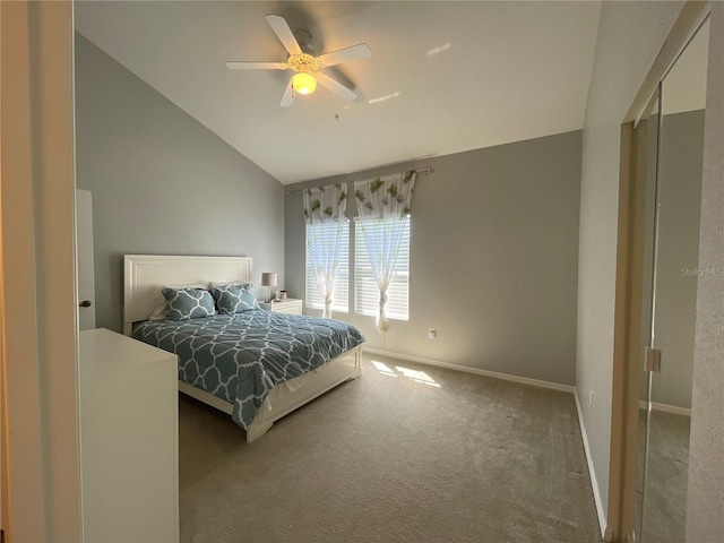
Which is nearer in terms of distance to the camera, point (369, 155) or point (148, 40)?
point (148, 40)

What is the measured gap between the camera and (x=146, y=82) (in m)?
3.39

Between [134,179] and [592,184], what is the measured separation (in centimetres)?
437

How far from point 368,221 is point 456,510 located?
326 centimetres

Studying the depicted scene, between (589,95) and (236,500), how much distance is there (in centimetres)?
375

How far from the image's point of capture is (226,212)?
4.27 m

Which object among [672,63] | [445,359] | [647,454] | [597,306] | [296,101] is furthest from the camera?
[445,359]

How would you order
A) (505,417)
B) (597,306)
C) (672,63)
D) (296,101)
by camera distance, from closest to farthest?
(672,63) < (597,306) < (505,417) < (296,101)

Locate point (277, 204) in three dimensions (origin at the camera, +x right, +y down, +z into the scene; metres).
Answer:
(-1.36, -1.09, 4.97)

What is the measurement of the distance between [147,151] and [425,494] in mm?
4206

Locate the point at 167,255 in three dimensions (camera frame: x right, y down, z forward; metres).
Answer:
(-2.30, -0.19, 3.65)

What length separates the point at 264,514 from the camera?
5.26 ft

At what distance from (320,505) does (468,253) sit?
9.20 feet

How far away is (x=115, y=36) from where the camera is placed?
2869 mm

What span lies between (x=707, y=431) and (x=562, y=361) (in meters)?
2.83

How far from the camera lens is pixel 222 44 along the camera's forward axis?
2674 millimetres

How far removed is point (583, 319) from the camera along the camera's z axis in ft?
8.39

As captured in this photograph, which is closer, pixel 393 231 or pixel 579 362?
pixel 579 362

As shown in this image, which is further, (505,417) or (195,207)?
(195,207)

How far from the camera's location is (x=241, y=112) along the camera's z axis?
3.52m

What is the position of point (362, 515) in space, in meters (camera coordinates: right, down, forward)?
(0.00, 1.27, 1.60)

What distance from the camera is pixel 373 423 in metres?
2.47

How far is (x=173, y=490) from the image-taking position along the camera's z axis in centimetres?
130
